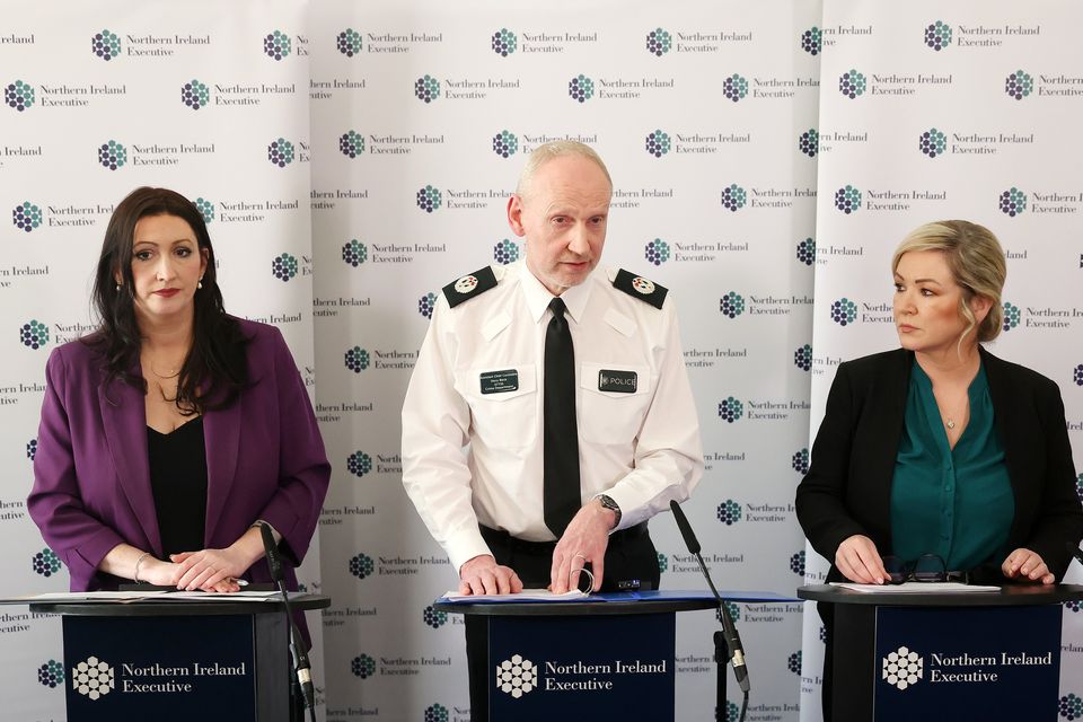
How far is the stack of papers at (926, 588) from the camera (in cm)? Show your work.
Opposite edges: (838, 587), (1001, 588)
True size: about 34.2 cm
Apparent size = sqrt((1001 - 838)^2 + (588 - 587)^2) = 163 px
Focal length: about 1050 px
Depth = focal length * true size / apparent size = 1050 * 34.2 / 163 = 220.3 cm
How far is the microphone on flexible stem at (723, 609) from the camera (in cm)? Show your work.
Opposite edges: (678, 503), (750, 689)
True size: about 37.4 cm
Apparent size = sqrt((750 - 678)^2 + (689 - 503)^2) = 199 px
Depth = focal length * true size / apparent size = 1050 * 37.4 / 199 = 197.3 cm
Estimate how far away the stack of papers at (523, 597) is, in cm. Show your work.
Opposite edges: (439, 598), (590, 594)
True size: about 29.4 cm
Apparent size = sqrt((590 - 439)^2 + (598 - 594)^2) = 151 px
Depth = focal length * true size / apparent size = 1050 * 29.4 / 151 = 204.4 cm
